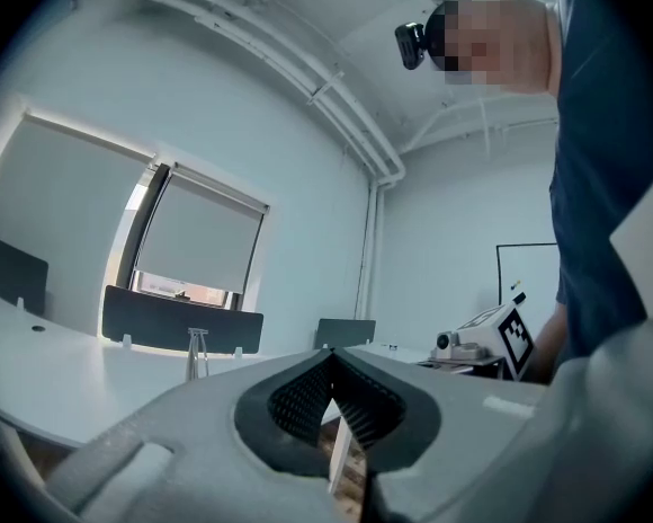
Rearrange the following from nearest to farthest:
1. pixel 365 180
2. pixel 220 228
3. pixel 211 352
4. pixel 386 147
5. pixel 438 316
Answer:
pixel 211 352 < pixel 220 228 < pixel 438 316 < pixel 386 147 < pixel 365 180

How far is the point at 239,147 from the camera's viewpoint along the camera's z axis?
0.965 meters

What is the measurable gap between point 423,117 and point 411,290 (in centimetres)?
231.4

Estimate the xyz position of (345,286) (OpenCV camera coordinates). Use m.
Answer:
(0.177, 0.244, 1.610)

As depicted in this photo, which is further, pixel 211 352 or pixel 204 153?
pixel 204 153

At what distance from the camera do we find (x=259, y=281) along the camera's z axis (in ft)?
3.383

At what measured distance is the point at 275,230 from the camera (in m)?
1.139

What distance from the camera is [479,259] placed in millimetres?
1272

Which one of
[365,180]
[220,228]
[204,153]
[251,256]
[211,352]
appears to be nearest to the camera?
[211,352]

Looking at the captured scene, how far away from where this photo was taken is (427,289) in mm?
1536

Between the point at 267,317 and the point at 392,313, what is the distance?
1.283 meters

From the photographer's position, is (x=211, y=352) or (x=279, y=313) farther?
(x=279, y=313)

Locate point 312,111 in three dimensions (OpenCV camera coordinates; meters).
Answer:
(-0.166, -1.570, 1.449)

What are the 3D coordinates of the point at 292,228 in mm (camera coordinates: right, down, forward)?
(-254, -246, 1236)

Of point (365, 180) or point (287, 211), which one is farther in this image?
point (365, 180)

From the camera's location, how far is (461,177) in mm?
1565

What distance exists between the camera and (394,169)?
2.022 metres

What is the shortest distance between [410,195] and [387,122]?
114.1cm

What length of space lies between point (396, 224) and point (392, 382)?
2.138 meters

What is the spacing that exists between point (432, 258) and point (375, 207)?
922mm

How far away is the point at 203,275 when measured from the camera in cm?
96.8

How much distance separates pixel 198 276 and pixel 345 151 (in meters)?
1.917

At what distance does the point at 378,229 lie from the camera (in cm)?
197.7
